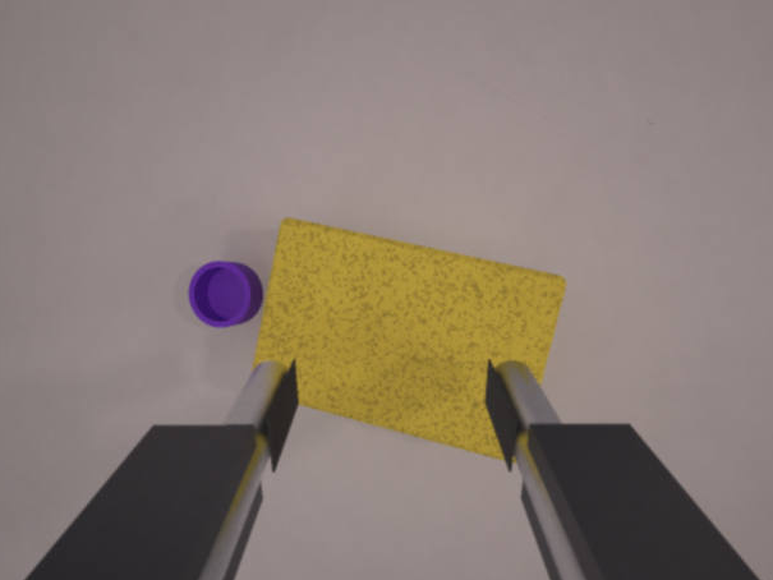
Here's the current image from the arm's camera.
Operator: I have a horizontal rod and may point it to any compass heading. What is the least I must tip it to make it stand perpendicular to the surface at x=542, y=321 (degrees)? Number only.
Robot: 90
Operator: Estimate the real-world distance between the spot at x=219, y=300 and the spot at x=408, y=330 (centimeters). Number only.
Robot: 10
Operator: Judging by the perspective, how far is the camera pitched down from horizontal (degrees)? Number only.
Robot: 80
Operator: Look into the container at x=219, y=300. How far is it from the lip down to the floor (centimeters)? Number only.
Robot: 1
